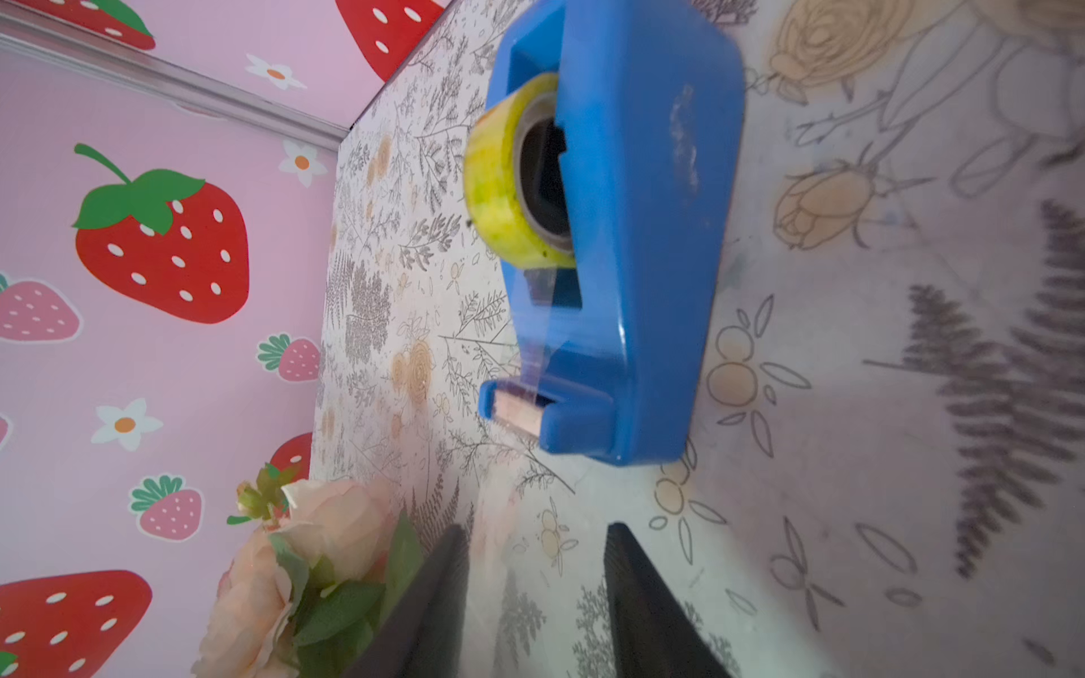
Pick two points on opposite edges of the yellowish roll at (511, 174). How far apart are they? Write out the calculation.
True size ≈ 2.3 cm
Edges: (464, 178), (559, 171)
Apparent size = √((559 − 464)² + (178 − 171)²) = 95 px
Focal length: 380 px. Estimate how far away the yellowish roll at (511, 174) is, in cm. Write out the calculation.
Distance from the camera = focal length × true size / apparent size = 380 × 2.3 / 95 = 9.2 cm
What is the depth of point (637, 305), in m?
0.09
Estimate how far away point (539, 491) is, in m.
0.16
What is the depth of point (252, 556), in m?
0.22
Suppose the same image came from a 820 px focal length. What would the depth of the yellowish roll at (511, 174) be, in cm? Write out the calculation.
Distance from the camera = focal length × true size / apparent size = 820 × 2.3 / 95 = 19.9 cm
